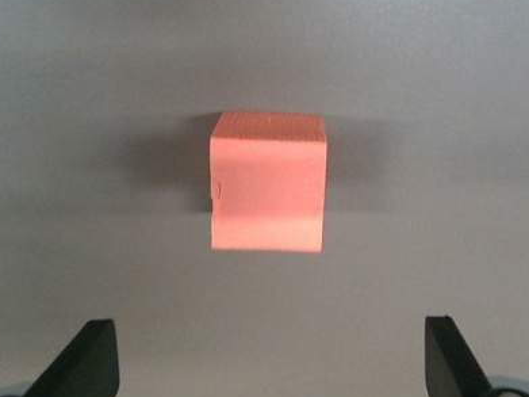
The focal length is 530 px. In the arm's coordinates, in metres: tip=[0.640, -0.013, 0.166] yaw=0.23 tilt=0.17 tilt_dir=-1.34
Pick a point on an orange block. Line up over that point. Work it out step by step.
Orange block: at (265, 182)
Where the gripper would land: (282, 188)
Error right in the image ≈ -0.009 m
Error up in the image ≈ 0.004 m
Image right, in the arm's axes = (cos(yaw), sin(yaw)) = (cos(0.23), sin(0.23)) = (0.974, 0.228)
Image up, in the arm's axes = (-sin(yaw), cos(yaw)) = (-0.228, 0.974)
Move = error right * image right + error up * image up = -0.009 * (0.974, 0.228) + 0.004 * (-0.228, 0.974) = (-0.010, 0.002) m
Goal = tip + move = (0.640, -0.013) + (-0.010, 0.002) = (0.630, -0.011) m
Distance to move = sqrt((-0.010)^2 + 0.002^2) = 0.010 m
Already lined up (within 0.02 m)? 0.010 < 0.02, so yes
